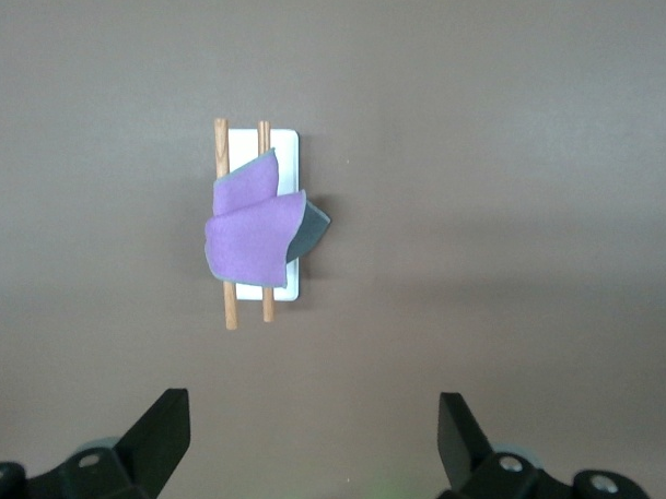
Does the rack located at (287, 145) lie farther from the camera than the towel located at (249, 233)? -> yep
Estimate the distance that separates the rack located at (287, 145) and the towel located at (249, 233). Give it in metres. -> approximately 0.16 m
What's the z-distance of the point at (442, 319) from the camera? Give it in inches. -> approximately 24 in
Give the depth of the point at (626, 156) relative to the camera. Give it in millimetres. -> approximately 562 mm
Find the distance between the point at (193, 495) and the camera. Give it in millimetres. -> approximately 691 mm
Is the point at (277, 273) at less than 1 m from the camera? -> yep
